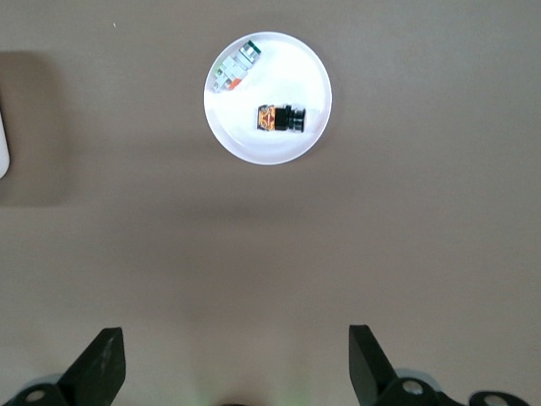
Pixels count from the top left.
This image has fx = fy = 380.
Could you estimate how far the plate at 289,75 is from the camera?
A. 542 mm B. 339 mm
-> A. 542 mm
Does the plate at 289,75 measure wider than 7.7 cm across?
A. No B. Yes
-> B. Yes
